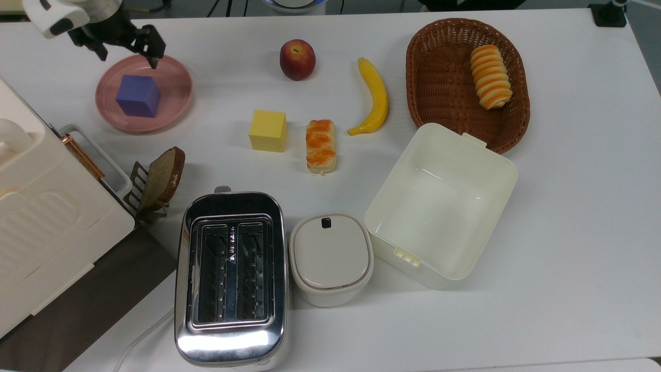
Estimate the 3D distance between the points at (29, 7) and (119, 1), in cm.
11.5
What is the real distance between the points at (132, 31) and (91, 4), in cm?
11.4
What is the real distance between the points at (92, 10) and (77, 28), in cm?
13.6
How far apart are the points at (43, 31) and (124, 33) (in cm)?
12.7
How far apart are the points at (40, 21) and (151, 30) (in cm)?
16.0
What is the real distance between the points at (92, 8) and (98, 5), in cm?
0.9
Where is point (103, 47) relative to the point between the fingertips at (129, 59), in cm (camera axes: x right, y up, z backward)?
-3.9, 1.6, 1.9
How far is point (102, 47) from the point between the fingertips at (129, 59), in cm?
4.7
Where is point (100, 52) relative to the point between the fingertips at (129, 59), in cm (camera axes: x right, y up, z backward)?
-4.1, 0.5, 2.5
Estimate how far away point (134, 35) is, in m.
0.742
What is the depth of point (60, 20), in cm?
63.0
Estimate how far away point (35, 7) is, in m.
0.629
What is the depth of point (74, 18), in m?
0.638
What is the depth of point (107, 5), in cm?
64.8
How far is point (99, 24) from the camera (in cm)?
67.7
